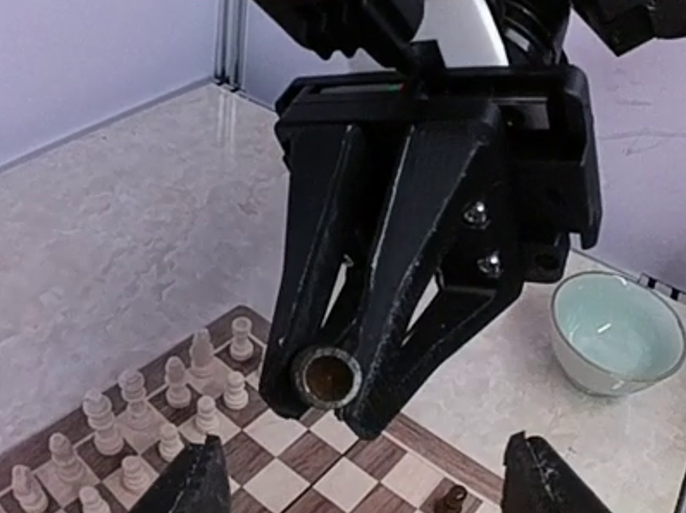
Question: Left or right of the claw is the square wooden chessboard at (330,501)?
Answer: left

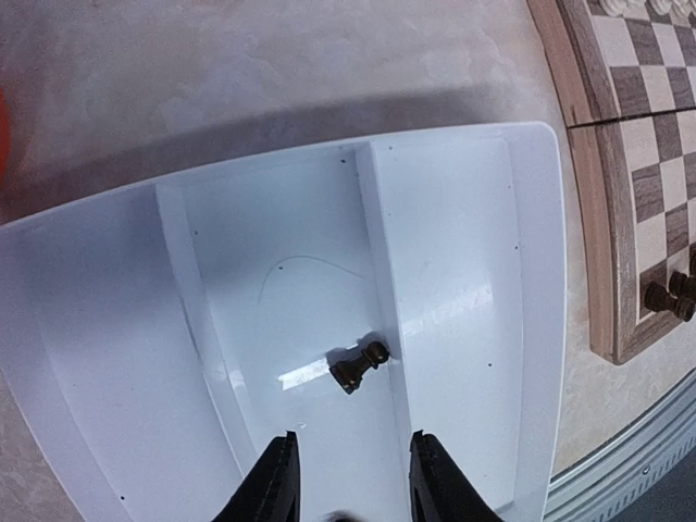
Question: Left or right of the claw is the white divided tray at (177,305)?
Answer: left

